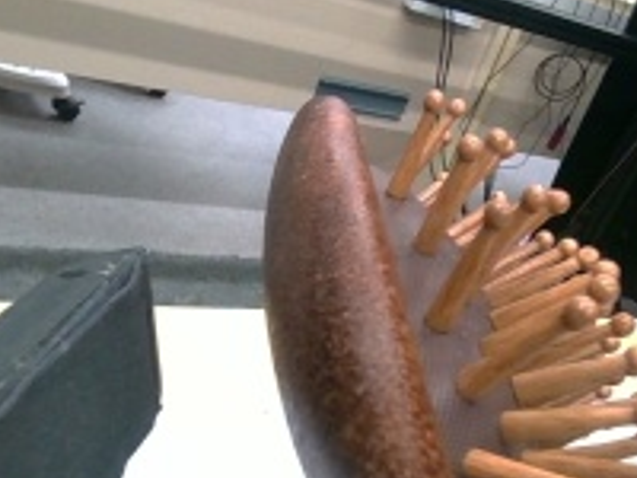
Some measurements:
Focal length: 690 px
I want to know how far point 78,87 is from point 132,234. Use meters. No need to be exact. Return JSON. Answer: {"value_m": 0.67}
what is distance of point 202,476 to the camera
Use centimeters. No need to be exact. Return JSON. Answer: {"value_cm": 29}
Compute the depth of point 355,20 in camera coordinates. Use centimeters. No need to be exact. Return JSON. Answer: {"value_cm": 135}
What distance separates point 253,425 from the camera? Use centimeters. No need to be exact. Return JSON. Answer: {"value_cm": 32}
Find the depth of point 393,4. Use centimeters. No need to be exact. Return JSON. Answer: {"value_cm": 135}
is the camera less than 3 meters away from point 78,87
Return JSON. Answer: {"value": true}
